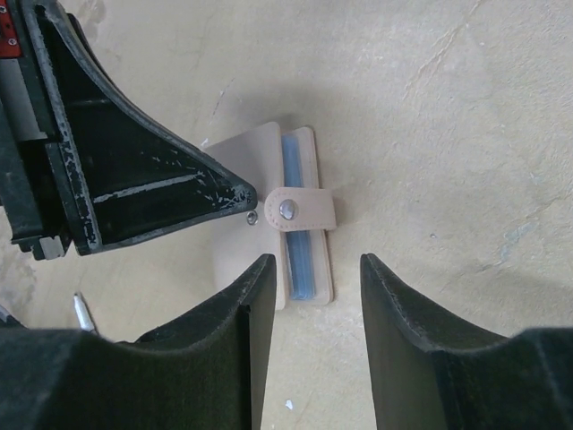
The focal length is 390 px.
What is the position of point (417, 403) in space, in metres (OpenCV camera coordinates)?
(0.021, 0.030, 0.060)

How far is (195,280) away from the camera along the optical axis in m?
0.29

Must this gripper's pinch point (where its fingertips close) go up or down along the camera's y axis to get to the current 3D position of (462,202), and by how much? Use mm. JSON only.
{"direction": "up", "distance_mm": 24}

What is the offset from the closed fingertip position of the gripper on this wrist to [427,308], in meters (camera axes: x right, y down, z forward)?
(0.021, 0.004, -0.061)

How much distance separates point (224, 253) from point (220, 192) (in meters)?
0.06

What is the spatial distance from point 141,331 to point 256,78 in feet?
0.72

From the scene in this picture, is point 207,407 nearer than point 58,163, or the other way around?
point 207,407

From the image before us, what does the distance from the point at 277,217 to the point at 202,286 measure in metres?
0.12

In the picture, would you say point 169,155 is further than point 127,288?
No

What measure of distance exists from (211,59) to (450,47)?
0.17 meters

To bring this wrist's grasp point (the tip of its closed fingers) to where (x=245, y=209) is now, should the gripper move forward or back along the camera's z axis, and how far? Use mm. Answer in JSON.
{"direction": "forward", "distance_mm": 56}

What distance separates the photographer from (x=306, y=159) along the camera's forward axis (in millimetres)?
226

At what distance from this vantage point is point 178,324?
0.08 metres

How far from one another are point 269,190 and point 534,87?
0.14 metres

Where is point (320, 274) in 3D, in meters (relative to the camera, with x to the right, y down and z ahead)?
(0.020, 0.034, 0.224)

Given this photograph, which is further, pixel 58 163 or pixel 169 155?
pixel 169 155

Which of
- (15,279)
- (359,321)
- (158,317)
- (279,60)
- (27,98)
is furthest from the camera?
(15,279)

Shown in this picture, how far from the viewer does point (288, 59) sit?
0.789 feet

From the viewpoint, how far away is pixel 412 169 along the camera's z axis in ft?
0.64

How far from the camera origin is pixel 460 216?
18.1 centimetres

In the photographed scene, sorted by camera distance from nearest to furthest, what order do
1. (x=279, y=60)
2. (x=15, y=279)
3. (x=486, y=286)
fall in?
(x=486, y=286) < (x=279, y=60) < (x=15, y=279)

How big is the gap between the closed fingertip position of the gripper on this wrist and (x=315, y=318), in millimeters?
92

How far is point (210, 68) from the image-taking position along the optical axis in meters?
0.28

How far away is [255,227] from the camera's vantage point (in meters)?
0.23

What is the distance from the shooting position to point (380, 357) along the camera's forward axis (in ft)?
0.32

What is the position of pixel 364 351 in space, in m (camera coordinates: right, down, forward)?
(0.044, 0.076, 0.211)

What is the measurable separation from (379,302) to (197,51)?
0.25 metres
